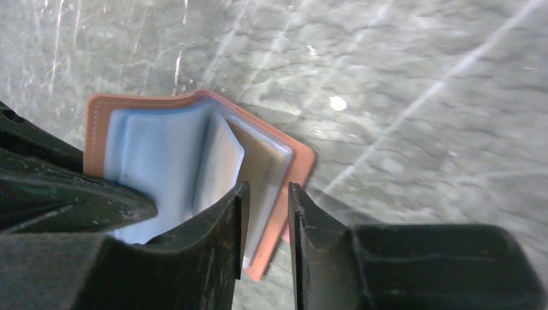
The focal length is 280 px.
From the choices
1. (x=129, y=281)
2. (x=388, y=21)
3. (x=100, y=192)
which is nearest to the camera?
(x=129, y=281)

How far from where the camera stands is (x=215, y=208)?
10.8cm

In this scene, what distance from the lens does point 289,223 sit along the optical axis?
158 millimetres

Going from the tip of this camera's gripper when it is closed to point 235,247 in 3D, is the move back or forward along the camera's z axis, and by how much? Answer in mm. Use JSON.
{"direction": "back", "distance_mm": 32}

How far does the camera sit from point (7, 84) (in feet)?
1.208

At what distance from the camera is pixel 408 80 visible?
122 millimetres

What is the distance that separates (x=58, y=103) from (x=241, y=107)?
254 mm

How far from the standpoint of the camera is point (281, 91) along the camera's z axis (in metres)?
0.156

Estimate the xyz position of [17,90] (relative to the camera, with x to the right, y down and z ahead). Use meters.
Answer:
(-0.333, -0.081, 0.354)

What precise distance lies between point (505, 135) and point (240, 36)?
0.451 feet

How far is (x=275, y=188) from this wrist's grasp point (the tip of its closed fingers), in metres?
0.019

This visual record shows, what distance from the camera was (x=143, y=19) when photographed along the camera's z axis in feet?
0.663

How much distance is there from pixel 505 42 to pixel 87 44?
0.299 m

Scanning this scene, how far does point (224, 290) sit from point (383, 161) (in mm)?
91

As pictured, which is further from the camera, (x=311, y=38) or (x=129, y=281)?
(x=311, y=38)

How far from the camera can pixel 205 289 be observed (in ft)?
0.231

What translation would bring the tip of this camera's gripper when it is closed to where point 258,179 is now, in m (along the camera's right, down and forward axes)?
(-0.007, -0.002, 0.024)

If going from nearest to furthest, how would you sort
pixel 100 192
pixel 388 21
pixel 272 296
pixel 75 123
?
1. pixel 388 21
2. pixel 100 192
3. pixel 272 296
4. pixel 75 123

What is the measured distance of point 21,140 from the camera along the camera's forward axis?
0.437ft

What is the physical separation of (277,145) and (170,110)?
0.061 metres

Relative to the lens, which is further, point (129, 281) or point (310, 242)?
point (310, 242)

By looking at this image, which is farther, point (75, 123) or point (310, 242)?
point (75, 123)

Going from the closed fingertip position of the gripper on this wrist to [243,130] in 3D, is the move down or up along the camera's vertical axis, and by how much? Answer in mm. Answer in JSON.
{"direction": "up", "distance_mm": 33}

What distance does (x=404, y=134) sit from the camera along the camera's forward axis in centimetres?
12.8

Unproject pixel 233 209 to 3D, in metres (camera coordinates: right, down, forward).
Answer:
(-0.018, 0.023, 0.114)

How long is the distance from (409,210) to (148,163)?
5.39 inches

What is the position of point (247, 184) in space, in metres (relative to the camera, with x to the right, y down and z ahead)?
(-0.019, 0.018, 0.163)
